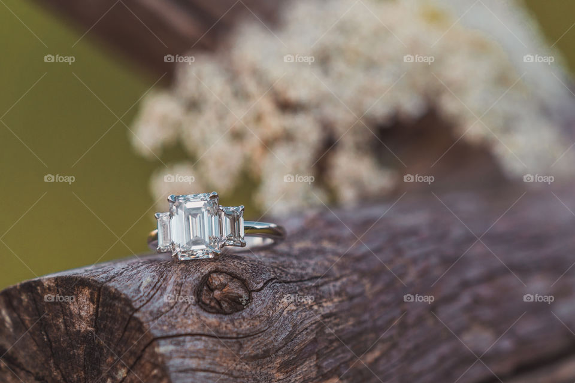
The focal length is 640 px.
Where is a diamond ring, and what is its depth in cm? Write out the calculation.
Position in the image: (208, 228)
Edges: (157, 226), (284, 231)
Span in pixels = sqrt((284 - 157)^2 + (231 - 226)^2) = 127 px
Physical span: about 1.9 cm
Distance from the camera = focal length * physical span / span in pixels = 640 * 1.9 / 127 = 9.6 cm
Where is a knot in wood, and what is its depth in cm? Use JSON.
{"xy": [223, 294], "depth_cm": 8.6}
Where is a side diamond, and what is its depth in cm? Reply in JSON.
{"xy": [232, 225], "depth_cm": 9.9}
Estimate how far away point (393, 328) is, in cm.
10.8
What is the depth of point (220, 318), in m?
0.084
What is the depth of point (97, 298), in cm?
8.3
